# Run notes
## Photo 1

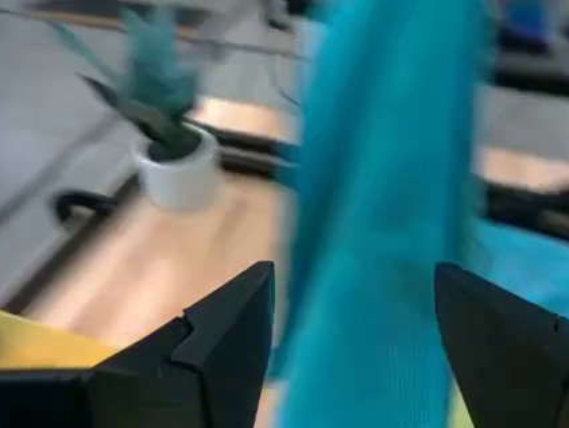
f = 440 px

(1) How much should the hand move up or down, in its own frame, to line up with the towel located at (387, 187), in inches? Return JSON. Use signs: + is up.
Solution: {"up_in": 0.6}
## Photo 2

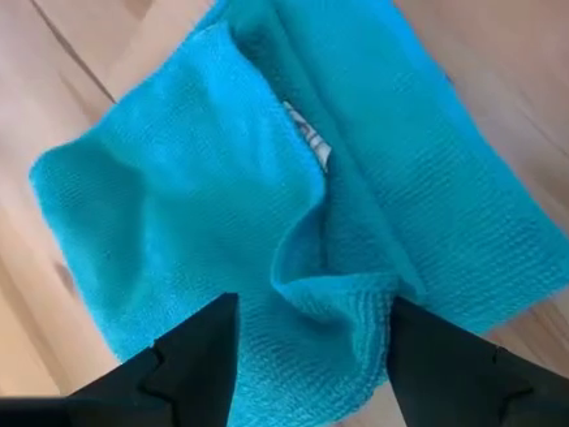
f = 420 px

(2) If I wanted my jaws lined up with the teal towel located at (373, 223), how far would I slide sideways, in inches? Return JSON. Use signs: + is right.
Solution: {"right_in": 0.8}
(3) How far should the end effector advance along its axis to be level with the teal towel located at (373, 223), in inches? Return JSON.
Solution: {"estimate_in": 1.0}
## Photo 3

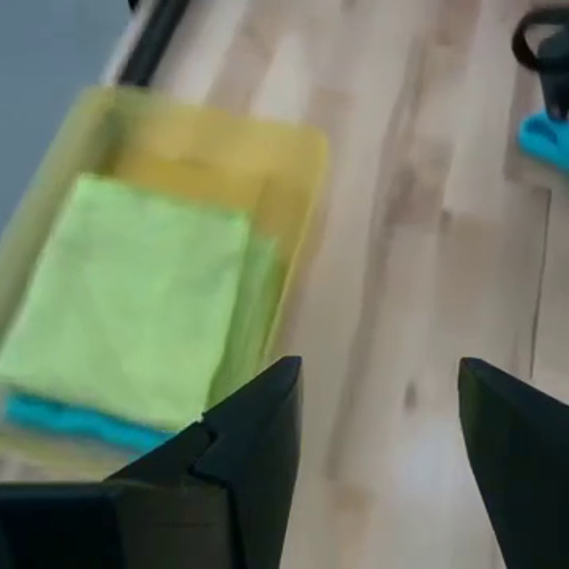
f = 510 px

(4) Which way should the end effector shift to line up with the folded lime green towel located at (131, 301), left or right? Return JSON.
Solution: {"estimate": "left"}
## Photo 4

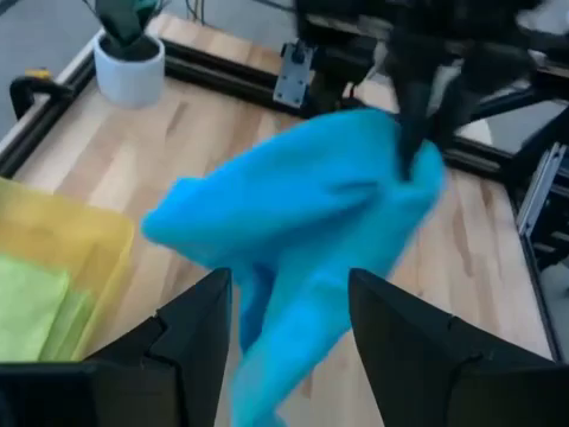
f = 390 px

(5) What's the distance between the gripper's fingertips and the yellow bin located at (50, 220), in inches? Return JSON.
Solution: {"estimate_in": 15.5}
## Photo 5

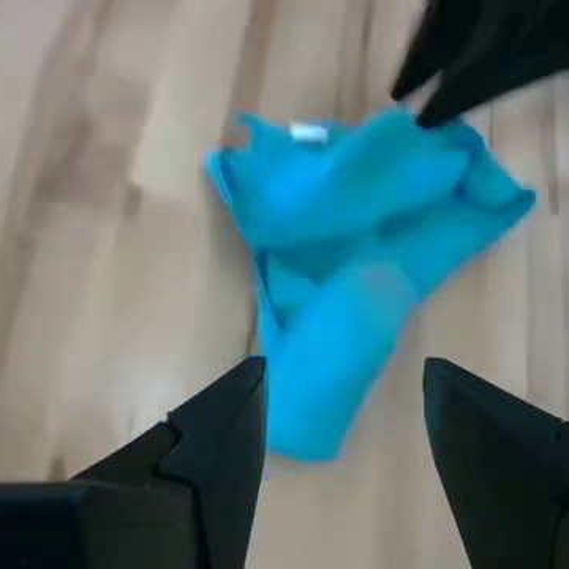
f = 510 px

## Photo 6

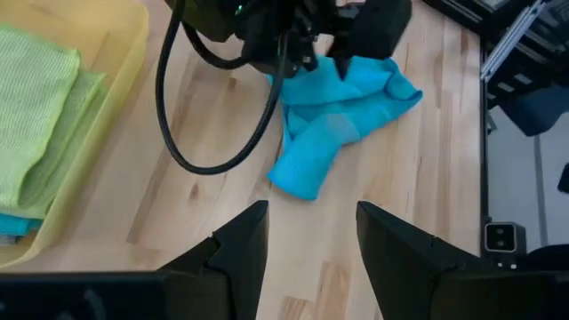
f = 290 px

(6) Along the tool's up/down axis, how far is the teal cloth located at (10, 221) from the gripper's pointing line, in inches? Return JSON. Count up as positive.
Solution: {"up_in": -2.6}
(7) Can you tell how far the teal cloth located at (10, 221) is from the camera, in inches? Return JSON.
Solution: {"estimate_in": 8.9}
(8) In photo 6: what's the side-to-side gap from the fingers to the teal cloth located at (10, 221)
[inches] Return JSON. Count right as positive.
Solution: {"right_in": -9.0}
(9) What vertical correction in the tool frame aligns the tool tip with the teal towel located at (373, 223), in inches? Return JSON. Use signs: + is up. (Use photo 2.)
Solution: {"up_in": 0.6}
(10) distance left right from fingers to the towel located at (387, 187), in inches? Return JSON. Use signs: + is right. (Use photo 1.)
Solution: {"right_in": 0.4}
